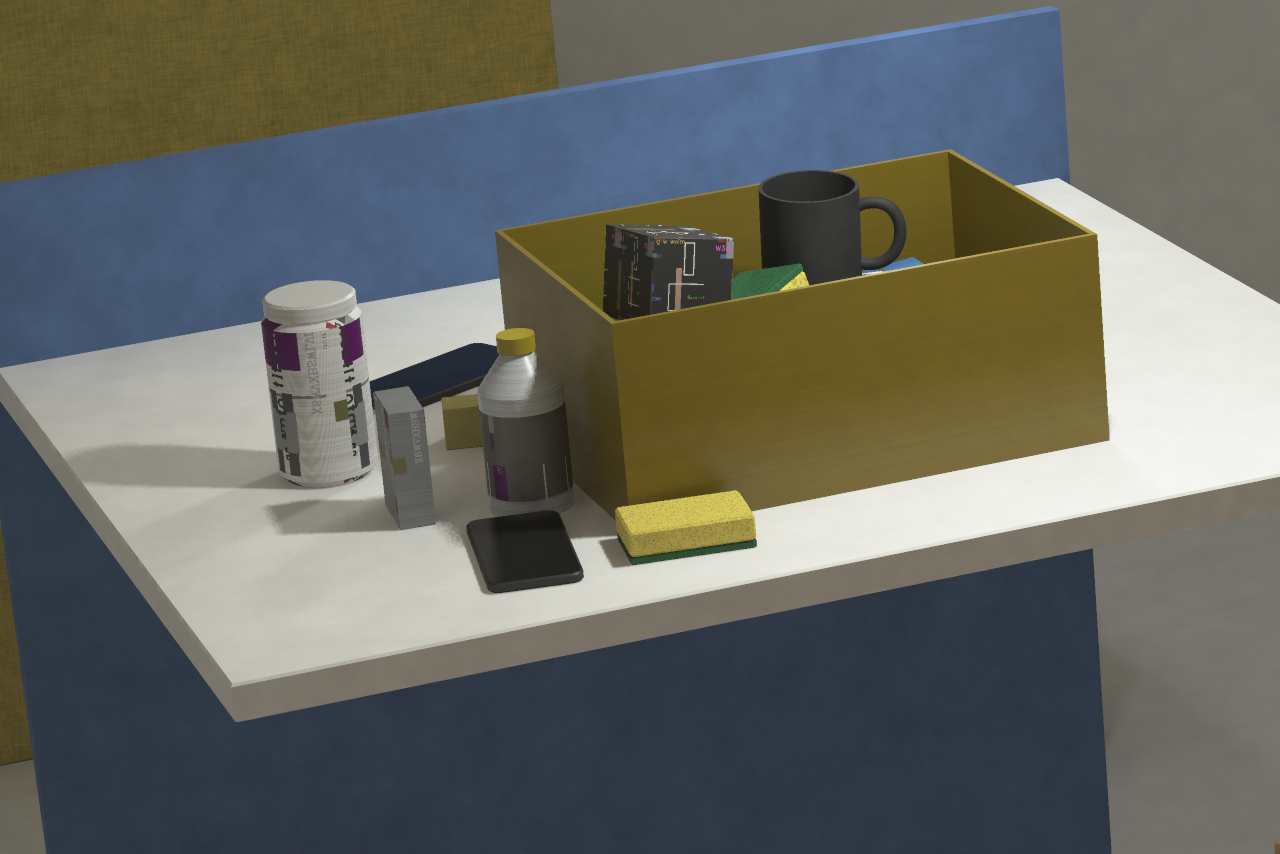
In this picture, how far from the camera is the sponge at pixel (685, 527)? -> approximately 12ft
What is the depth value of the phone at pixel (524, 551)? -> approximately 12ft
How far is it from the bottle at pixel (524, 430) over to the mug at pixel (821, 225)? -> approximately 1ft
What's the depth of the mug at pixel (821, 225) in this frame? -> approximately 13ft
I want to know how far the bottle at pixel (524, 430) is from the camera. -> approximately 12ft
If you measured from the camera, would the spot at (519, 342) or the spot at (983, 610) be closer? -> the spot at (519, 342)
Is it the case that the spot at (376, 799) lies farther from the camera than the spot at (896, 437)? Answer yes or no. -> yes
